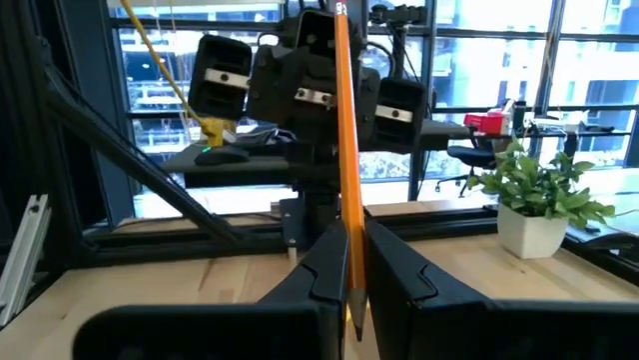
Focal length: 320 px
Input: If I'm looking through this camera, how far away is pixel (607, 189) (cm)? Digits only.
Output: 330.3
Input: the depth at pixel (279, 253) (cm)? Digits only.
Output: 48.5
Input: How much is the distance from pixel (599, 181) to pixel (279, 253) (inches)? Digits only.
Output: 171.3
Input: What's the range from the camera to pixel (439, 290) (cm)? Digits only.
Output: 6.2
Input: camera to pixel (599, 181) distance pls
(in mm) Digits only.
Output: 3544
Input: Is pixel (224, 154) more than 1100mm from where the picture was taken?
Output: no
